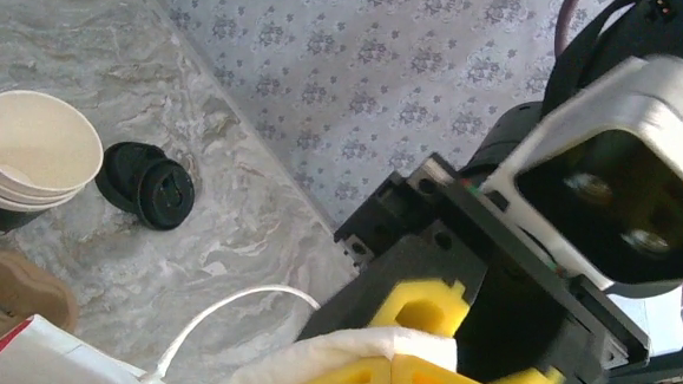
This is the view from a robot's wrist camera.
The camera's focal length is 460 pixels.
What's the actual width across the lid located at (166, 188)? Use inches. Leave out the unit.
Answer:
2.8
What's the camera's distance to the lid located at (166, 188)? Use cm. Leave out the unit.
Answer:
54.9
